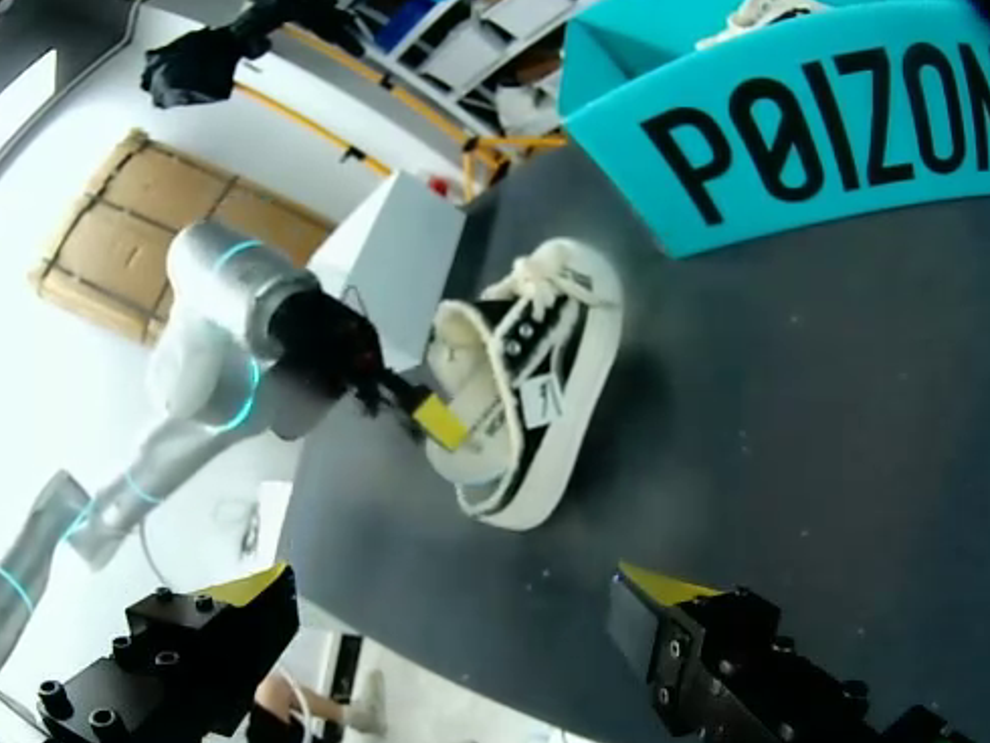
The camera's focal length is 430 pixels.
Getting the shoe seen at x=520, y=358 to the teal shoebox seen at x=712, y=118 means moving it which way on screen, right or left?
right

Is the shoe seen at x=520, y=358 too wide relative to a 100 mm gripper opening? Reply YES or NO.
YES

If a person carried the teal shoebox seen at x=712, y=118 to the shoe seen at x=520, y=358, would they be moving it farther from the camera or closer to the camera?
farther

In image coordinates, must the shoe seen at x=520, y=358 move up or down to reach the teal shoebox seen at x=712, y=118?
up

